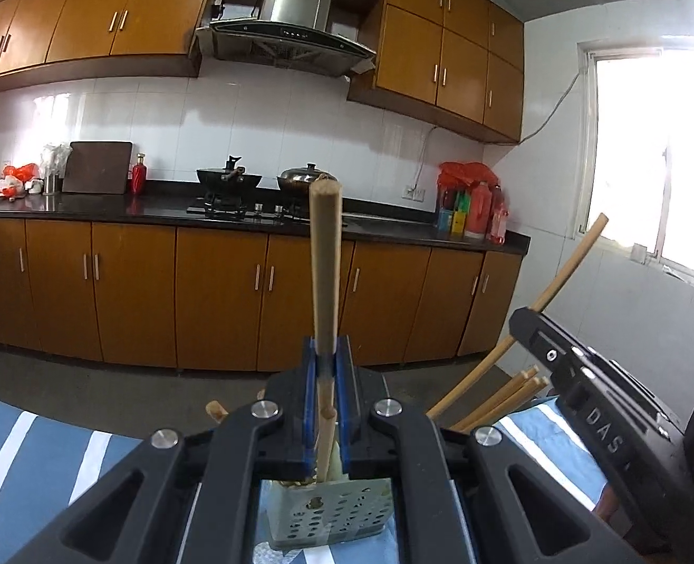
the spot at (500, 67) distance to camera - 1.60 m.
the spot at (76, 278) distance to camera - 1.01 m.
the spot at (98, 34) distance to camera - 0.81 m.
